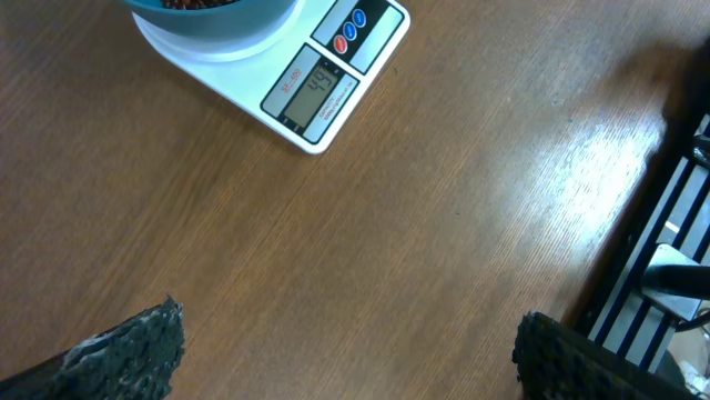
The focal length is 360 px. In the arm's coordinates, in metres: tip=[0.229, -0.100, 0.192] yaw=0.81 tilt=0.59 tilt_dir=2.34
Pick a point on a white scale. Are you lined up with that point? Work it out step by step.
White scale: at (294, 71)
Spot straight below the gripper: (347, 275)
Error right in the image ≈ -0.045 m
Error up in the image ≈ 0.166 m
Image right, in the arm's axes = (cos(yaw), sin(yaw)) = (cos(0.81), sin(0.81)) = (0.689, 0.724)
Image up, in the arm's axes = (-sin(yaw), cos(yaw)) = (-0.724, 0.689)
Move = error right * image right + error up * image up = -0.045 * (0.689, 0.724) + 0.166 * (-0.724, 0.689) = (-0.151, 0.082) m
Target = tip + move = (0.229, -0.100) + (-0.151, 0.082) = (0.078, -0.018) m
Length of the move = sqrt((-0.151)^2 + 0.082^2) = 0.172 m
Lined up (within 0.02 m)? 0.172 >= 0.02, so no
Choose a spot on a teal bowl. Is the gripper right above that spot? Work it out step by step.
Teal bowl: at (233, 20)
Spot straight below the gripper: (347, 275)
Error right in the image ≈ -0.078 m
Error up in the image ≈ 0.170 m
Image right, in the arm's axes = (cos(yaw), sin(yaw)) = (cos(0.81), sin(0.81)) = (0.689, 0.724)
Image up, in the arm's axes = (-sin(yaw), cos(yaw)) = (-0.724, 0.689)
Move = error right * image right + error up * image up = -0.078 * (0.689, 0.724) + 0.170 * (-0.724, 0.689) = (-0.177, 0.061) m
Target = tip + move = (0.229, -0.100) + (-0.177, 0.061) = (0.052, -0.039) m
Length of the move = sqrt((-0.177)^2 + 0.061^2) = 0.187 m
Lined up (within 0.02 m)? 0.187 >= 0.02, so no
